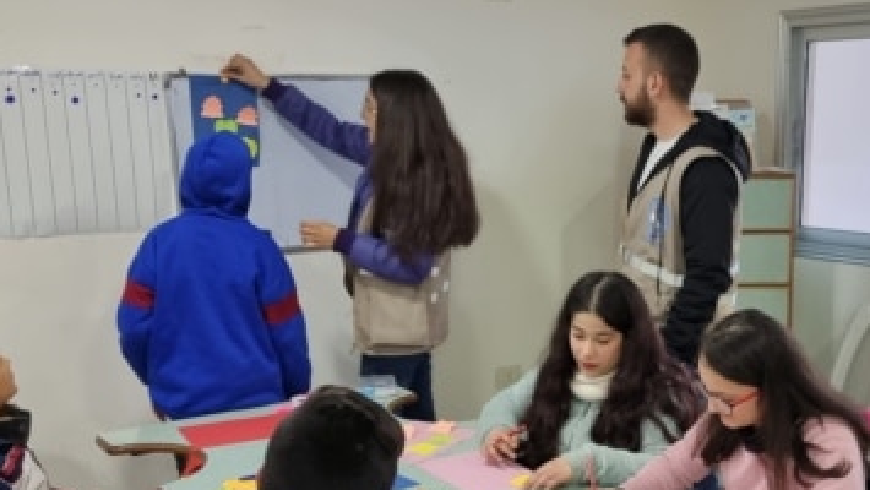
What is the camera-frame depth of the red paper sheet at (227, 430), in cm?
277.7
